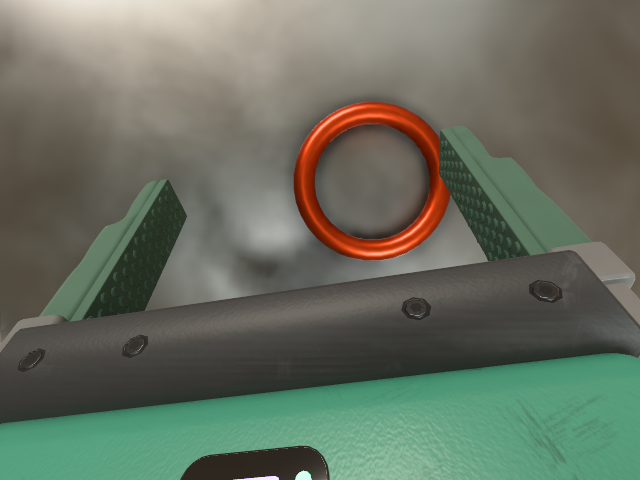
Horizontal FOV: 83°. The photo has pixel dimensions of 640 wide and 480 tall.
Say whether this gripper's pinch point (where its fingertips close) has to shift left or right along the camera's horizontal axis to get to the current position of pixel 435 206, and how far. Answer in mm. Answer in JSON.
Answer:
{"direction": "right", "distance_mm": 69}

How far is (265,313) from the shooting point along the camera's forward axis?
65 millimetres

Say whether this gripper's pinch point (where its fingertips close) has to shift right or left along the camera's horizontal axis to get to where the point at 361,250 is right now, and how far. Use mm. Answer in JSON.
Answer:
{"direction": "right", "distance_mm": 29}

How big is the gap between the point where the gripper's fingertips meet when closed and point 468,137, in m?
0.064

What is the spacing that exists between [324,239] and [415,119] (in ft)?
0.265

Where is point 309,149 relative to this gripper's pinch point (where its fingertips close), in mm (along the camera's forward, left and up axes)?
(42, -1, 22)

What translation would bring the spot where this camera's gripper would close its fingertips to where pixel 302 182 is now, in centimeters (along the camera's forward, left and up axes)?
(4.2, 0.3, 0.4)

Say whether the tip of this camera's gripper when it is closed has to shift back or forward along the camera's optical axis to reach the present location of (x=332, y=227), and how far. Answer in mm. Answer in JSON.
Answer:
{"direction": "forward", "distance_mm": 45}

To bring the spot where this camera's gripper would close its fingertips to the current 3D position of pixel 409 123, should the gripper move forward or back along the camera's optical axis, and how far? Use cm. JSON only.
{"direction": "forward", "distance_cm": 4.2}

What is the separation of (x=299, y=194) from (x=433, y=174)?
0.074 meters

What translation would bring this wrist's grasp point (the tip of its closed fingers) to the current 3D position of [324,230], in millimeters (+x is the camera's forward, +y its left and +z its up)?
(43, -9, -22)

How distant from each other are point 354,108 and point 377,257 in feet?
0.266

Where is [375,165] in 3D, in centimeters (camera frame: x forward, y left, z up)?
(20.4, -3.2, 4.2)

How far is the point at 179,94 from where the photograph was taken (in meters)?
0.201

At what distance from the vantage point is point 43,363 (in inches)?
2.59

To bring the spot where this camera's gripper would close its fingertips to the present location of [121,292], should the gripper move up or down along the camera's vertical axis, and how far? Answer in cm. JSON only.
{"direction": "down", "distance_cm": 4.3}

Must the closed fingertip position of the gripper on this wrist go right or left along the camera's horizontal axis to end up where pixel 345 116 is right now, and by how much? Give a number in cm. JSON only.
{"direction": "right", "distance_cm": 2.0}

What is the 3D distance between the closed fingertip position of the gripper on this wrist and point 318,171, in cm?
5.5

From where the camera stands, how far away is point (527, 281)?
60mm

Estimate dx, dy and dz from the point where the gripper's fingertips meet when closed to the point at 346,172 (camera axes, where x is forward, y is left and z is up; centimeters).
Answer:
(5.4, -2.2, 1.2)
